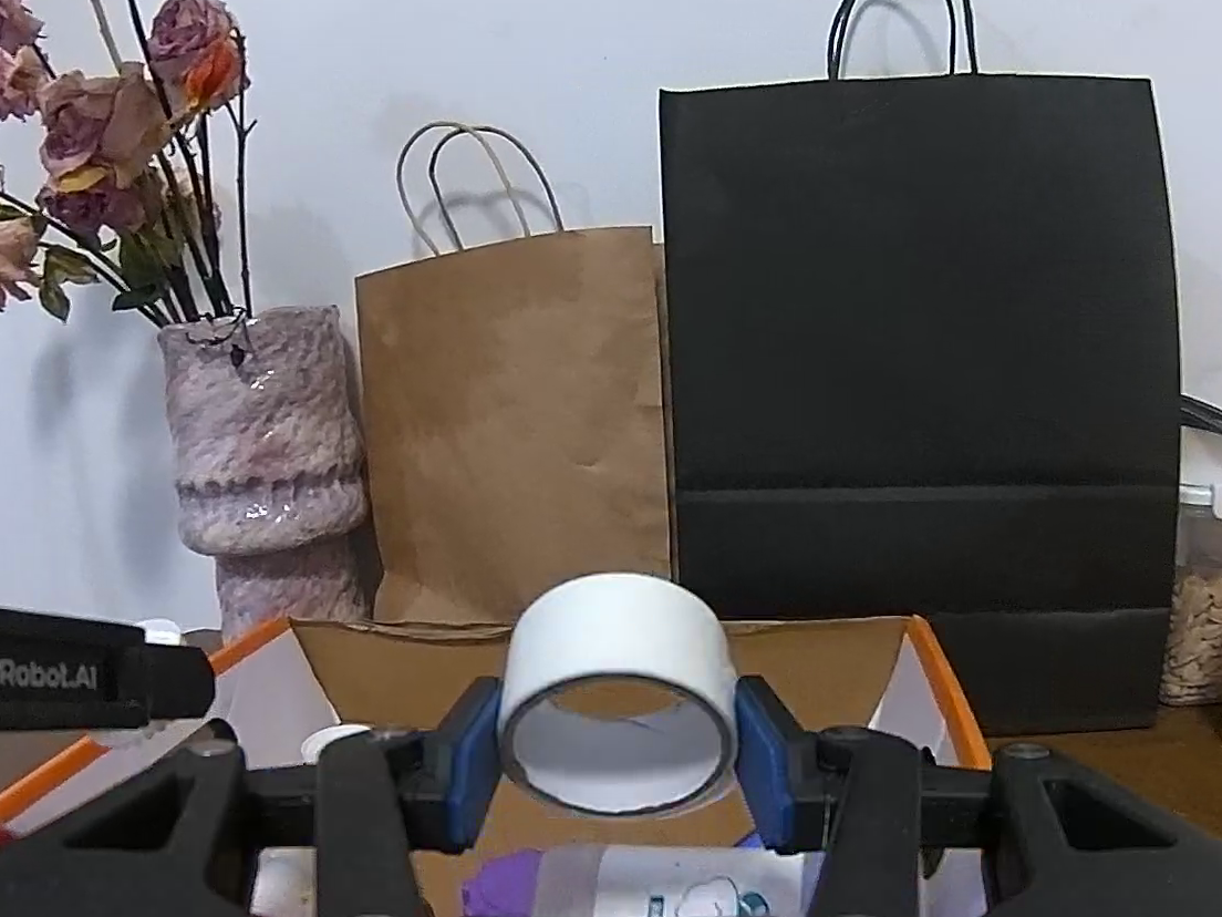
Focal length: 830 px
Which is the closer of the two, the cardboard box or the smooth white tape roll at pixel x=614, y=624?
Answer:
the smooth white tape roll
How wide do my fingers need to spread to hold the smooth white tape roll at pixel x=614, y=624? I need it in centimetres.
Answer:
4cm
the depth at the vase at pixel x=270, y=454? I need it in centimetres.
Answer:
47cm
